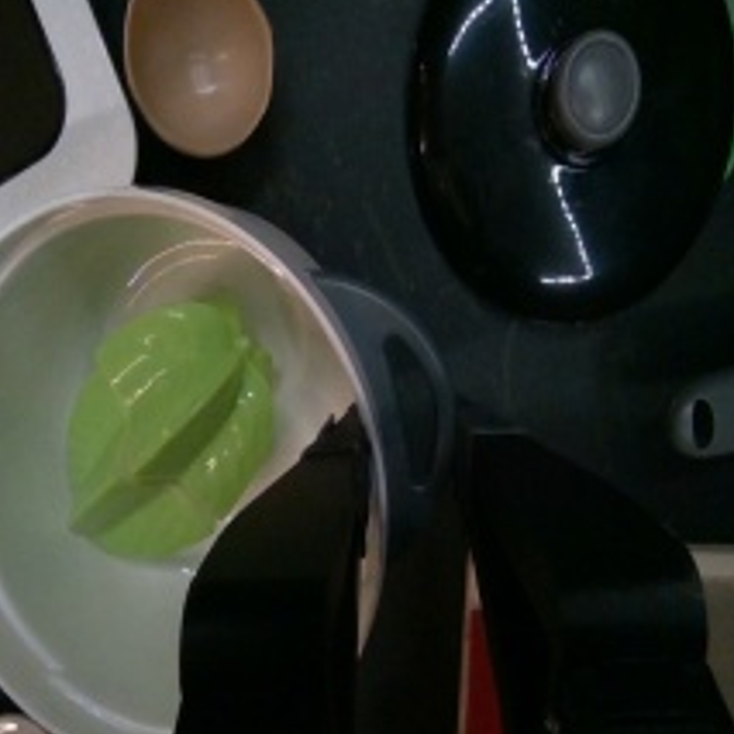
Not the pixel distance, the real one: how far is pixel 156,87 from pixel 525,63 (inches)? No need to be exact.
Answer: 5 in
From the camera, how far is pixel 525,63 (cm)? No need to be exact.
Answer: 19 cm
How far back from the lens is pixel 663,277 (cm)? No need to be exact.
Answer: 20 cm
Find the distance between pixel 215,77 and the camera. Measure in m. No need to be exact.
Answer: 0.18 m
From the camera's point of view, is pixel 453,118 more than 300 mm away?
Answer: no
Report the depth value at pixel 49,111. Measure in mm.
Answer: 168 mm
